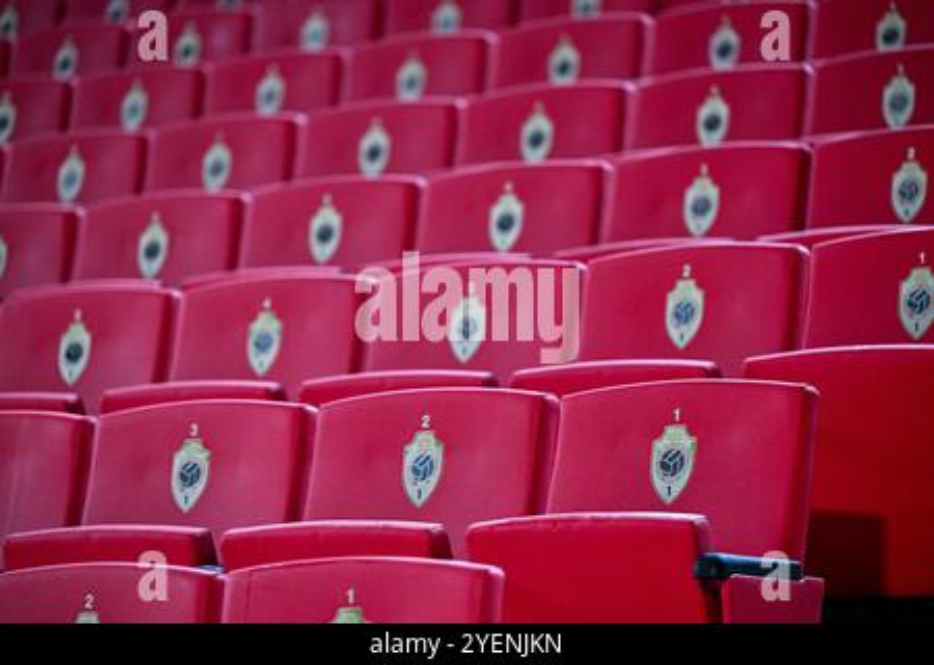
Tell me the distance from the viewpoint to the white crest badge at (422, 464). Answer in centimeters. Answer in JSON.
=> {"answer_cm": 422.1}
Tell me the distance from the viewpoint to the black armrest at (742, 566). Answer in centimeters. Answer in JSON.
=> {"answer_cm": 355.3}
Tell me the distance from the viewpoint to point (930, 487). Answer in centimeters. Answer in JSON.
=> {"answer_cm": 403.2}
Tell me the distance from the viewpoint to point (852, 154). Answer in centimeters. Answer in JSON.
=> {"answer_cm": 517.3}
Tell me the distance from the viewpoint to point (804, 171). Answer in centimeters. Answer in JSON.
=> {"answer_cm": 526.5}
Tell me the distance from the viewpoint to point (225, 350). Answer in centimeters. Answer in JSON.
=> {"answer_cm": 519.4}
